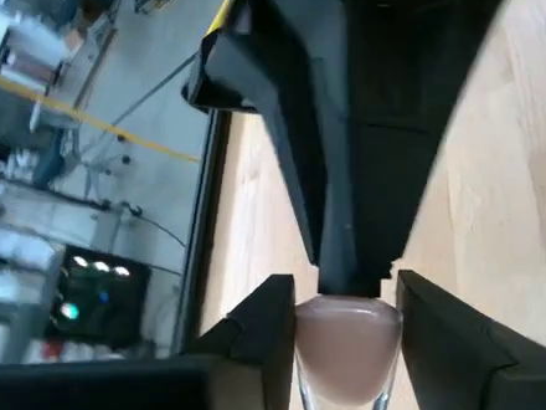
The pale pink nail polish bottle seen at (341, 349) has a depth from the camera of 8.8 cm.
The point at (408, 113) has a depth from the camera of 8.7 cm.
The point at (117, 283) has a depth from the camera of 235.7 cm.
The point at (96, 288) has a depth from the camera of 228.7 cm.
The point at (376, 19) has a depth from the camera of 8.6 cm.
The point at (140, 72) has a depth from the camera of 396.5 cm.
